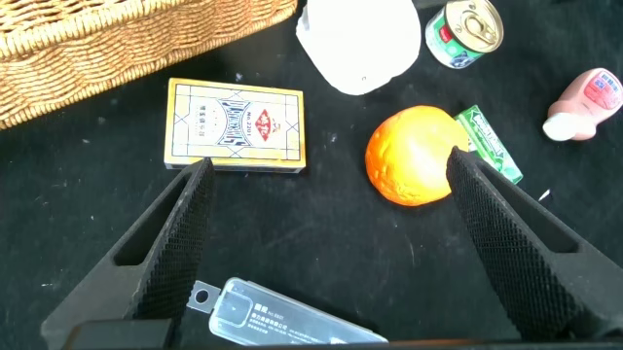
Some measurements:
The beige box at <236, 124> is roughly six centimetres across.
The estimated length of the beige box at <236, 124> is ten centimetres.
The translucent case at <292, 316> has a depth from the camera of twenty-one centimetres.
